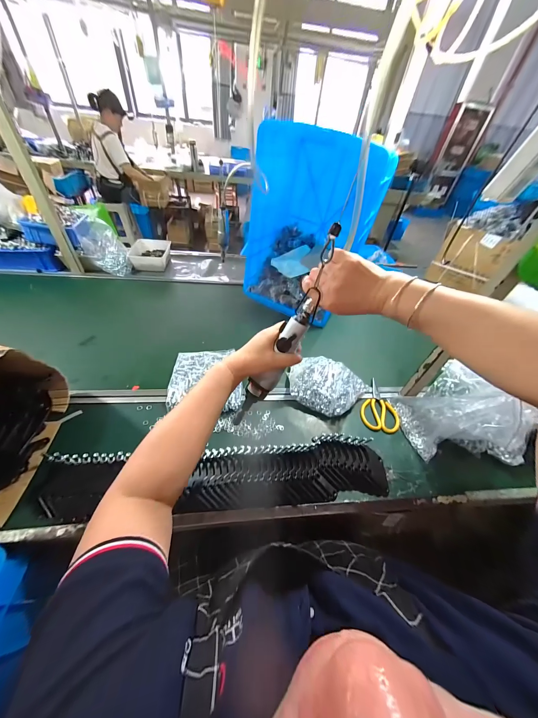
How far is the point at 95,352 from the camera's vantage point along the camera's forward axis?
1153mm

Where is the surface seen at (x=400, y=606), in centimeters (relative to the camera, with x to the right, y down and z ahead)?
(11.2, 21.0, 20.5)

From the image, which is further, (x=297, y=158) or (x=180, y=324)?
(x=180, y=324)

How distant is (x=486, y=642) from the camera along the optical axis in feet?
0.511

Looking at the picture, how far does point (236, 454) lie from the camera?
1.801 ft

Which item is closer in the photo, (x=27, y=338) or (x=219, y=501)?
(x=219, y=501)

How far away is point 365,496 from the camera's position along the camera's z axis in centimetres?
54.9

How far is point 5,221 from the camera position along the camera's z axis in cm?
96.5

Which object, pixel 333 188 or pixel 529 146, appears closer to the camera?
pixel 529 146

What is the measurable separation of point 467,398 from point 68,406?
3.323 ft

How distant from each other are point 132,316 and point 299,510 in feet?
3.719

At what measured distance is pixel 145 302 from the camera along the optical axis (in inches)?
46.92

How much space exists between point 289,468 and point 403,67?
45.91 inches

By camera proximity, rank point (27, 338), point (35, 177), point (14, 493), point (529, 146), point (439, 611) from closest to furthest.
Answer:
point (439, 611)
point (529, 146)
point (14, 493)
point (35, 177)
point (27, 338)

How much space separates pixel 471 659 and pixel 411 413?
604mm

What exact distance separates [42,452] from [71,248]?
861mm

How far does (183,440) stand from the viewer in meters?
0.305

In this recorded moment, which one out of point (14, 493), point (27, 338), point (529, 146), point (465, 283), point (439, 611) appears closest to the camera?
point (439, 611)

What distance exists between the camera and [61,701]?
0.465 feet

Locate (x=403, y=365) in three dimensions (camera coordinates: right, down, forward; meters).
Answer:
(0.456, 0.023, 0.819)

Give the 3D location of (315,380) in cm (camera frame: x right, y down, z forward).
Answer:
(13.3, 6.1, 68.8)

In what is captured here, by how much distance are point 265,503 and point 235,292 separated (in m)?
1.058

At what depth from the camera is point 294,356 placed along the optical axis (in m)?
0.382
